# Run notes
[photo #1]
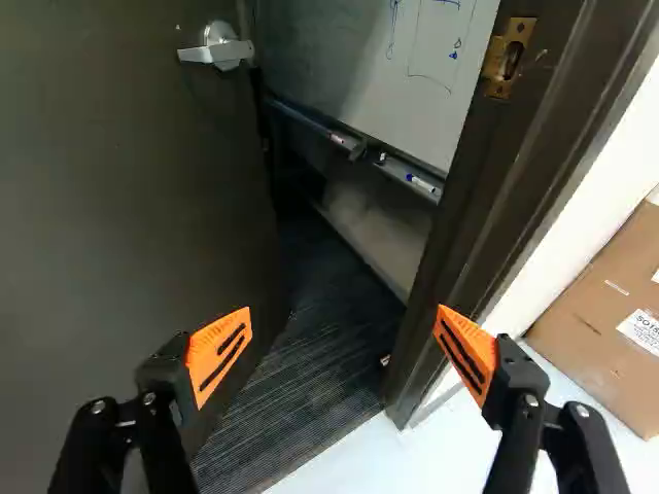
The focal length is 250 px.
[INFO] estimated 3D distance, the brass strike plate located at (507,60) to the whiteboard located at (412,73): 55.5 centimetres
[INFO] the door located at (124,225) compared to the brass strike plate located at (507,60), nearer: the brass strike plate
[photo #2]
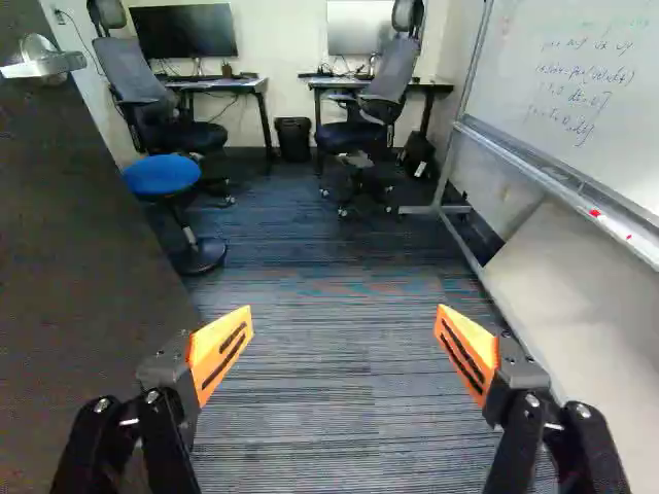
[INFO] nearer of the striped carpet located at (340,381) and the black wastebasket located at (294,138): the striped carpet
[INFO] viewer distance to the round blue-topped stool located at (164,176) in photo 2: 106.1 centimetres
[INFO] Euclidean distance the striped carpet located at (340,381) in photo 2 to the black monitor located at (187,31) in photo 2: 290.4 centimetres
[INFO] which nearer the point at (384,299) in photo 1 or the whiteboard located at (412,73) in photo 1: the whiteboard located at (412,73) in photo 1
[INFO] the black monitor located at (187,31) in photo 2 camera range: 201.1 centimetres
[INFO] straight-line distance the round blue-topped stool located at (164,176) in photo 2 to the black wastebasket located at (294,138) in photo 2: 171.2 centimetres
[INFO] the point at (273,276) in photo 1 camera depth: 91.7 centimetres
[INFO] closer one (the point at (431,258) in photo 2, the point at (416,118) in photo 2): the point at (431,258) in photo 2
